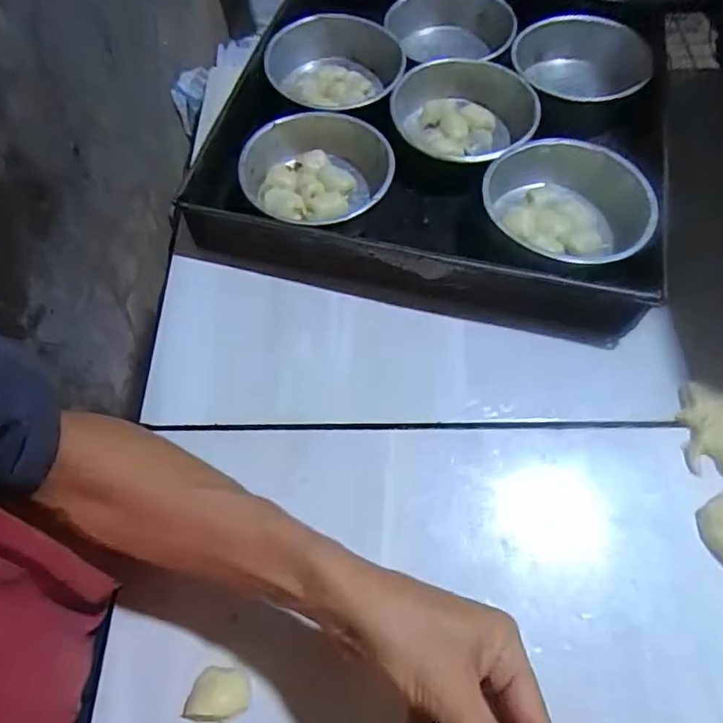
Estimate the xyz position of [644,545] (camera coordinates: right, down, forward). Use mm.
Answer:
(222, 144, 414)

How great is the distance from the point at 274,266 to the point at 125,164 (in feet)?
3.24

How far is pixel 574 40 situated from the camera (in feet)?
2.15

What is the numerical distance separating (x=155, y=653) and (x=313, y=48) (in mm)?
684

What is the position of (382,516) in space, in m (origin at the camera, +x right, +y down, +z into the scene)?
(0.018, 0.127, 0.435)

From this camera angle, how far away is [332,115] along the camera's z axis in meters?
0.58

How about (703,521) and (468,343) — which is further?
(468,343)

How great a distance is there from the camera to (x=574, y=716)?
36.7 centimetres

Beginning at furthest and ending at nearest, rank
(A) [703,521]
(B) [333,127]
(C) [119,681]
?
(B) [333,127] > (A) [703,521] > (C) [119,681]

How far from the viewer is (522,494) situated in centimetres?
43.6

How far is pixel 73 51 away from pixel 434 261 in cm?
107.9

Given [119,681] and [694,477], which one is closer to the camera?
[119,681]

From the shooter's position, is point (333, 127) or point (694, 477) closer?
point (694, 477)

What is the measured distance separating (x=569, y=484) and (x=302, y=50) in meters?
0.61

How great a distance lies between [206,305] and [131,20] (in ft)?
3.38

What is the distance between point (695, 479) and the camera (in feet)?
1.43

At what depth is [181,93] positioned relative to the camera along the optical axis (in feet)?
4.82

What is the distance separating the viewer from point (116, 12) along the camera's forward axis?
1195 mm

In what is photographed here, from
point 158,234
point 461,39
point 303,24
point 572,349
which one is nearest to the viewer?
point 572,349

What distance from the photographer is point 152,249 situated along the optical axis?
1186mm

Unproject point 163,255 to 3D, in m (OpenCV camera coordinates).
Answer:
(-0.450, -0.240, 1.202)

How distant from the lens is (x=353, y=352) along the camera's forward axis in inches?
22.62

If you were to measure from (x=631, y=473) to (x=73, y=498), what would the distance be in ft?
1.36
